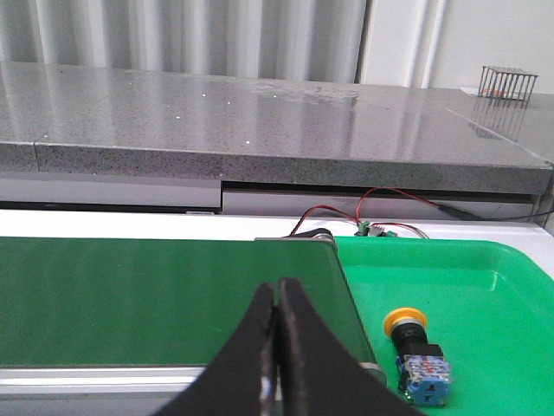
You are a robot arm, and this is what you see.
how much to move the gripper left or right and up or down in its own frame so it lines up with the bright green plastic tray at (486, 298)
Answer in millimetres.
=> right: 220, down: 189
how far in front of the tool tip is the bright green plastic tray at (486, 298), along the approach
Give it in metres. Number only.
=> 0.294
